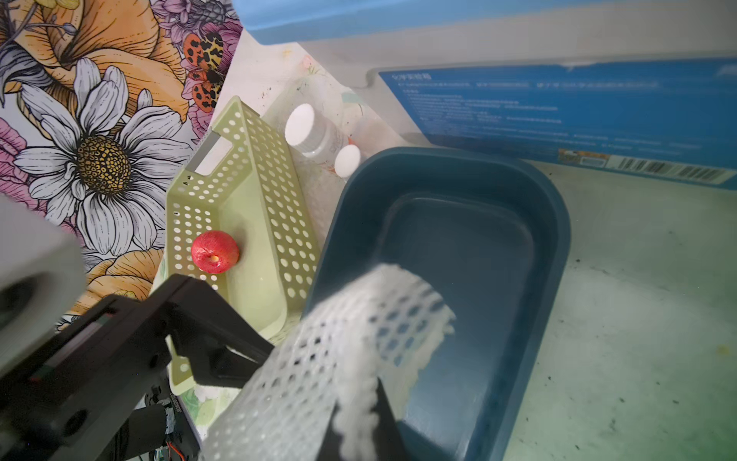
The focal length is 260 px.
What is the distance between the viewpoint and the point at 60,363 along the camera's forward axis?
0.325ft

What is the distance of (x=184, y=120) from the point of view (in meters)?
0.566

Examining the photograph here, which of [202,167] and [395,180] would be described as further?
[202,167]

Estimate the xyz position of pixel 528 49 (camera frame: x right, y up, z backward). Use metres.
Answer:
(0.066, 0.070, -0.101)

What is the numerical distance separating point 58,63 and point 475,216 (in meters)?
0.675

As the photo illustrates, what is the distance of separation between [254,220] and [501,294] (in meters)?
0.355

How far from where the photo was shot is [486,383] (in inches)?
7.82

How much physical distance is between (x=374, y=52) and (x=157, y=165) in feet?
2.012

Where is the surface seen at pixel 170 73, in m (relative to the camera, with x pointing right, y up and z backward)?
(-0.390, 0.318, -0.525)

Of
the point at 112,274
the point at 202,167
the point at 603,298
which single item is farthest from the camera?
the point at 112,274

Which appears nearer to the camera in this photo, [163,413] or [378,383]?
[378,383]

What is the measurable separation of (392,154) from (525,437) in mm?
221

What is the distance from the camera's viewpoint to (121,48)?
18.40 inches

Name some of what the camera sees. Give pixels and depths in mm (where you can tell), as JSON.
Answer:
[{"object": "pale green basket", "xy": [255, 191]}, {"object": "bare red apple", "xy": [214, 251], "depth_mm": 370}, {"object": "net", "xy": [351, 334]}, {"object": "dark blue tub", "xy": [458, 247], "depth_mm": 230}]

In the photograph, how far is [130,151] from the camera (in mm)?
519

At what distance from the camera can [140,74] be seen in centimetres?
49.5

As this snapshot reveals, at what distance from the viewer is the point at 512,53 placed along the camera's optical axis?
10.6 cm

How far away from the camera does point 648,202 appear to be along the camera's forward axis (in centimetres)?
16.8
